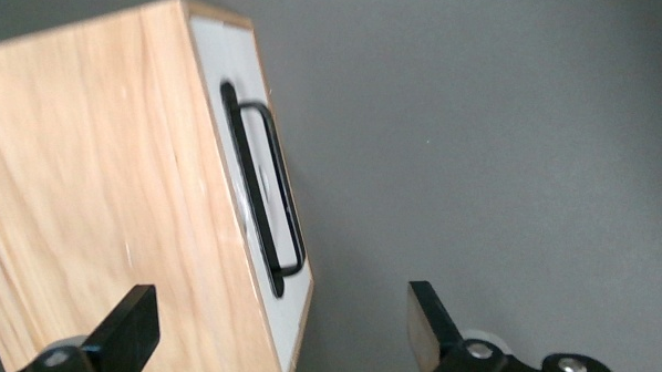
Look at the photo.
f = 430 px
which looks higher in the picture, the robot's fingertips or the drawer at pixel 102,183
the drawer at pixel 102,183

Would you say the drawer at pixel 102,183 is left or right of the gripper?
left

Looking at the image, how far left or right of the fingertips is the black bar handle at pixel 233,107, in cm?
left: 5.7

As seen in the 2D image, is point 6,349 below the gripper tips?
yes

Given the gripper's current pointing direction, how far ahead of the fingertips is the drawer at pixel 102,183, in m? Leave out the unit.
0.182

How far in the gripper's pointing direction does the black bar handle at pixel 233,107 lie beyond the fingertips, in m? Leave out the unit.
0.209

